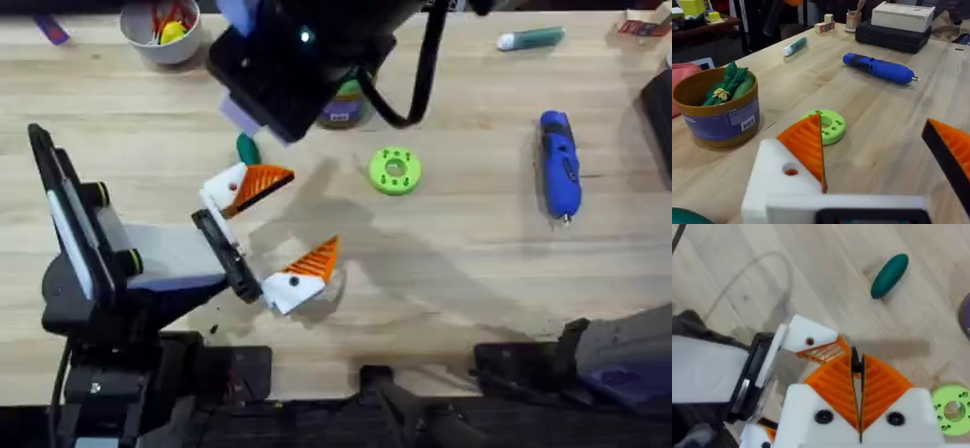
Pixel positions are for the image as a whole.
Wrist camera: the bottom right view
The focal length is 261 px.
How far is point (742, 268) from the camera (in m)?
0.465
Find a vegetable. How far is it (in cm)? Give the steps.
Pixel: (889, 276)
Opposite edges: (872, 297), (906, 254)
Size in the image = √((906 − 872)² + (297 − 254)²) = 55 px
Real size ≈ 9.2 cm
Depth = focal length × real size ÷ size in the image = 261 × 9.2 ÷ 55 = 43.7 cm
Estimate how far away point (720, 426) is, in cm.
142.8
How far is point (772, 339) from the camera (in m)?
0.271
